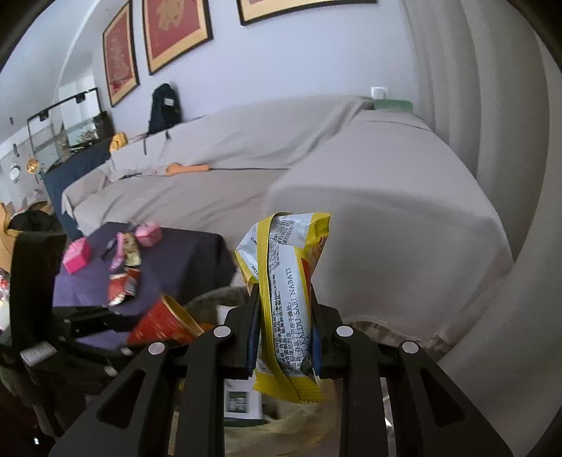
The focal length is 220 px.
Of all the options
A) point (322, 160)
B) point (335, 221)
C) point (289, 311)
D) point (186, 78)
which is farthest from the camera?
point (186, 78)

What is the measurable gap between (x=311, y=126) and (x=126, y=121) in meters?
1.979

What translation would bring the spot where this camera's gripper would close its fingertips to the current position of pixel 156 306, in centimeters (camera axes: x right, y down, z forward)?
(-11.1, 2.5, 3.2)

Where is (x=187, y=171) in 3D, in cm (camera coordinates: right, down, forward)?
(-51.5, -35.5, 107.1)

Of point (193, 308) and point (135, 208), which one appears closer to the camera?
point (193, 308)

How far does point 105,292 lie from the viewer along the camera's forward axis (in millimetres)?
315

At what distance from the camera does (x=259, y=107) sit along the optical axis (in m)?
0.818

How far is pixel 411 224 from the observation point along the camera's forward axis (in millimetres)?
185

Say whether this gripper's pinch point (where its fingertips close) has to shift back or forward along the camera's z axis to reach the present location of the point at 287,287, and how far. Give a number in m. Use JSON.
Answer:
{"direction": "back", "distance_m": 0.038}

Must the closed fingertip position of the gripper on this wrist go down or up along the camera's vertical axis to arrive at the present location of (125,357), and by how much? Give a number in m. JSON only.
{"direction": "down", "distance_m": 0.047}

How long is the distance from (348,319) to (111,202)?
4.475 feet

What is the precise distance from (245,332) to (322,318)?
3.2cm

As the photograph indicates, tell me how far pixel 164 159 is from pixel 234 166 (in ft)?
2.048

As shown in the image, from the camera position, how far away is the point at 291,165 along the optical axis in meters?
0.840

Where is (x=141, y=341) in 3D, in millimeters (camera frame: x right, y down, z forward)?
(-117, 87, 138)

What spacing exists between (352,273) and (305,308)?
0.587 feet

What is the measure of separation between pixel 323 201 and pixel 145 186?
3.998 feet

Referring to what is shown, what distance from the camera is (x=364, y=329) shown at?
0.986 ft

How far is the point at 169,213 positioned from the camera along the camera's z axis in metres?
0.657

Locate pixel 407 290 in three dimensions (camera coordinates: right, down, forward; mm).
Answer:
(152, 65, 226)

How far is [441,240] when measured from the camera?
0.574ft

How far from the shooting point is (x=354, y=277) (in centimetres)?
24.9

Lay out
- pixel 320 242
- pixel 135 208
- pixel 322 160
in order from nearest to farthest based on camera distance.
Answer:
pixel 320 242, pixel 322 160, pixel 135 208

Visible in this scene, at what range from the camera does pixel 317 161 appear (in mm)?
262

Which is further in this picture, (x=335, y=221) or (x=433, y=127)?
(x=433, y=127)

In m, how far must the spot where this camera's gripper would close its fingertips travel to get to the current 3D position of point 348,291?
0.162

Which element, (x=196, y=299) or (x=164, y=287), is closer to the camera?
(x=196, y=299)
